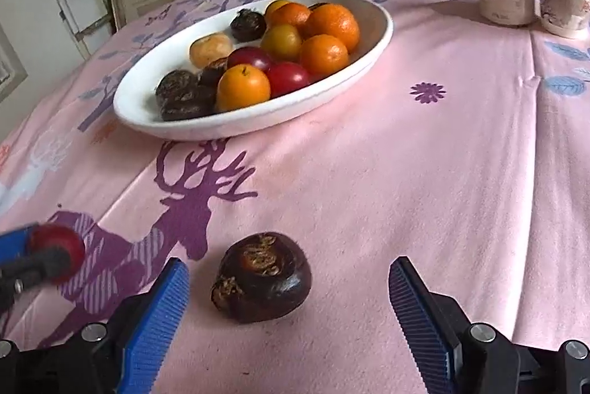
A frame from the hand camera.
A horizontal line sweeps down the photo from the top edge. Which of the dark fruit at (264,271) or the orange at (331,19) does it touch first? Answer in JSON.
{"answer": "the orange"}
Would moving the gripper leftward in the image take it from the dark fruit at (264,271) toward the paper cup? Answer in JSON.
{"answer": "no"}
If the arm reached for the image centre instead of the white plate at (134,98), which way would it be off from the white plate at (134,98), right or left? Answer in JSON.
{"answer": "right"}
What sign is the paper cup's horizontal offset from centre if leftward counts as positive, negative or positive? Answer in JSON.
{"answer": "negative"}
